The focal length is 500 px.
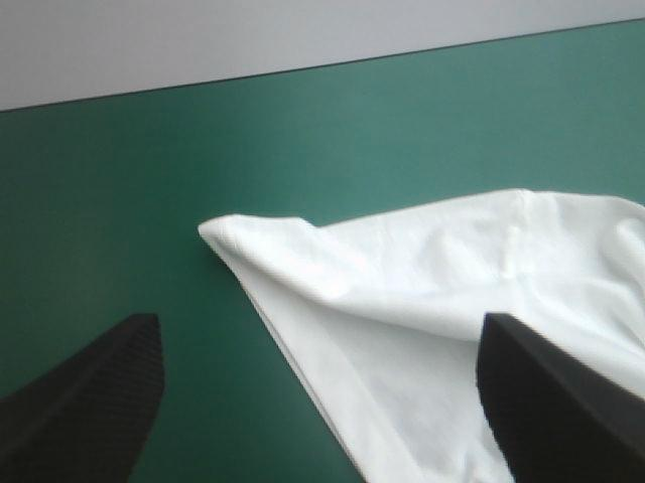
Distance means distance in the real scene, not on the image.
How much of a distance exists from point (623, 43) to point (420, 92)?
6.10 inches

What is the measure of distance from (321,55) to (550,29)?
17.2 cm

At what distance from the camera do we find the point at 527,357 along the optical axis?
0.095 meters

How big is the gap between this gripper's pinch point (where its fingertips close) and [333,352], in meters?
0.143

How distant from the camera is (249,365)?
0.257m

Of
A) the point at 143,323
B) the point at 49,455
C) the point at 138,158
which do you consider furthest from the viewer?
the point at 138,158

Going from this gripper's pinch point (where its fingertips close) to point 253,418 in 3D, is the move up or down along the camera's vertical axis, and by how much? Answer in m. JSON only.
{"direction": "down", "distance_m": 0.067}

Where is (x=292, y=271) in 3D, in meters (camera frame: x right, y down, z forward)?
(-0.014, 0.030, 0.271)

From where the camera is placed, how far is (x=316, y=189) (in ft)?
1.016

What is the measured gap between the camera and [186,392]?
0.824 ft

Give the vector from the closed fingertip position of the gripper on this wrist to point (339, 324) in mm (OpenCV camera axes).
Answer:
(9, 26, 145)

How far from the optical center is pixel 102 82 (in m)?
0.357

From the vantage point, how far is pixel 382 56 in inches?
14.46

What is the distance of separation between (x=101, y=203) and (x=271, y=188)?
105 millimetres

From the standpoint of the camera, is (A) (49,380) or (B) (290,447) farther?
(B) (290,447)

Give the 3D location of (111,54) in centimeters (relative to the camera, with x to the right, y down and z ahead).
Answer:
(-15.2, -11.9, 36.8)

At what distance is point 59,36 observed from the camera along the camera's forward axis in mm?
378

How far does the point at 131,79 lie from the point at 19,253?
0.141 metres

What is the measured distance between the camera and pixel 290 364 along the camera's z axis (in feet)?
0.839

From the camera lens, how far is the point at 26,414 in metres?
0.075

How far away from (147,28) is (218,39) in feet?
0.182

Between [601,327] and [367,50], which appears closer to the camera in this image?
[601,327]

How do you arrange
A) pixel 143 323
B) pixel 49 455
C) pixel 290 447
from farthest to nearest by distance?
pixel 290 447 > pixel 143 323 > pixel 49 455

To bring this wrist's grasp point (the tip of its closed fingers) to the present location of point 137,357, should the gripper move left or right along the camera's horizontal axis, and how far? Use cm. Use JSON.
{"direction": "left", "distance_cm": 3.9}

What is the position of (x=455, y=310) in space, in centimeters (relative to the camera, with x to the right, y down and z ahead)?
(7.2, 5.0, 26.4)

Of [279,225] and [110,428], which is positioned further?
[279,225]

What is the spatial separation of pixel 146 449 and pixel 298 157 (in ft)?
0.605
